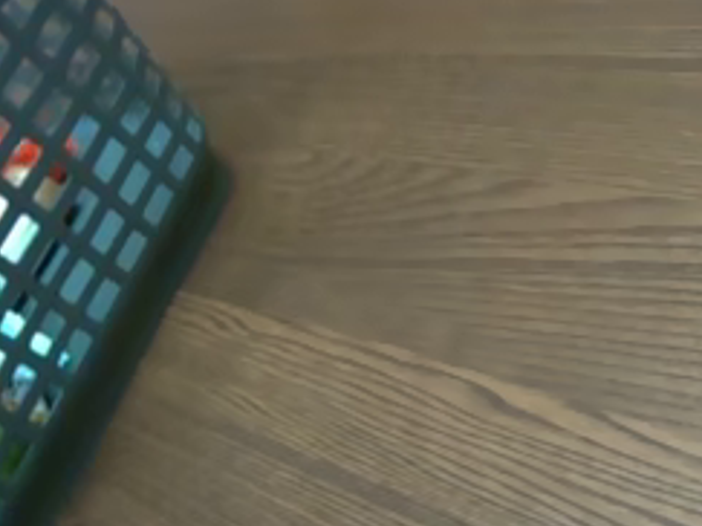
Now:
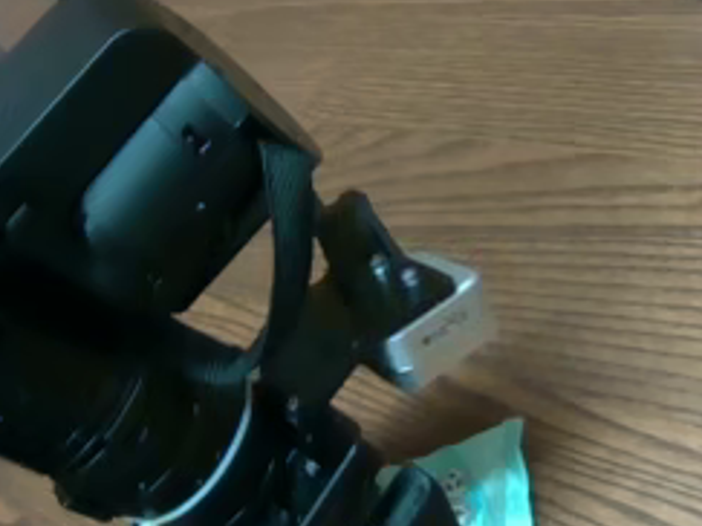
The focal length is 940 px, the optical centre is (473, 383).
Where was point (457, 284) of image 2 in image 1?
moved
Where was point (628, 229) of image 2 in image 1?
[679, 267]
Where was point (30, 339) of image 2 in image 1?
moved
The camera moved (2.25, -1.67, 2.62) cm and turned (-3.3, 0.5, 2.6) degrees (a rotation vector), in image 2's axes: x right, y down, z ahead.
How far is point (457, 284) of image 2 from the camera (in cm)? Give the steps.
Same point in image 1: it moved, so can't triangulate
Depth ≈ 31.1 cm
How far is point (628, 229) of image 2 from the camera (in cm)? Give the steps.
Same point in image 1: (679, 267)
Lens distortion: small
Without the rotation = (679, 267) rotated by (3.3, -0.5, -2.6) degrees = (666, 203)
Parallax in x = 666 − 628 = 38 px
Pixels from centre = 666 − 473 = 193 px
Depth = (focal length × move right − pixels from centre × move ahead) / parallax = (940 × 2.25 − 193 × 2.62) / 38 = (2115 − 505.66) / 38 = 1609.34 / 38 = 42.4 cm
